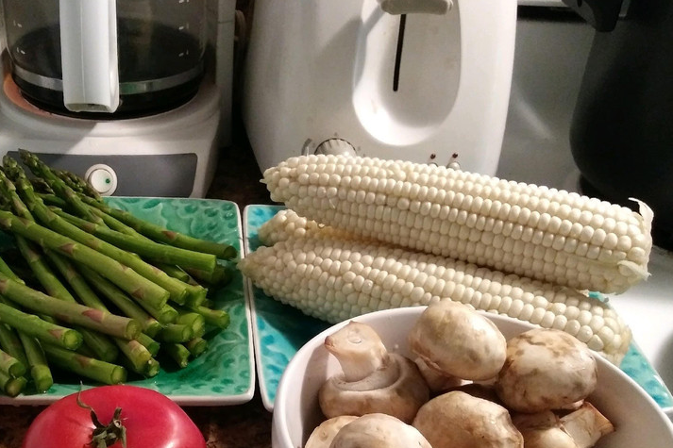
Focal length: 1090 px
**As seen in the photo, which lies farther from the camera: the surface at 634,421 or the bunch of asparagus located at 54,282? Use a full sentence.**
Comparing the bunch of asparagus located at 54,282 and the surface at 634,421, the more distant object is the bunch of asparagus located at 54,282.

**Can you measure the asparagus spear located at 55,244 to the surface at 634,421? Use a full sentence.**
The distance separating the asparagus spear located at 55,244 and the surface at 634,421 is roughly 11.9 in.

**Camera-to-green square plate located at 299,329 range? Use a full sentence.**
Looking through the camera, the green square plate located at 299,329 is about 22.9 in away.

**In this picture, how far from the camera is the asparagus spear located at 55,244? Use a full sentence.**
The asparagus spear located at 55,244 appears at a camera distance of 22.7 in.

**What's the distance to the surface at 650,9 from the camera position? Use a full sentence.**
The surface at 650,9 lies at roughly 22.6 in from the camera.

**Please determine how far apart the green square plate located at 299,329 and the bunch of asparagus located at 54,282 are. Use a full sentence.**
From the green square plate located at 299,329 to the bunch of asparagus located at 54,282 it is 5.2 in.

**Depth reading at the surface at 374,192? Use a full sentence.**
The camera's distance to the surface at 374,192 comes out to 22.0 in.

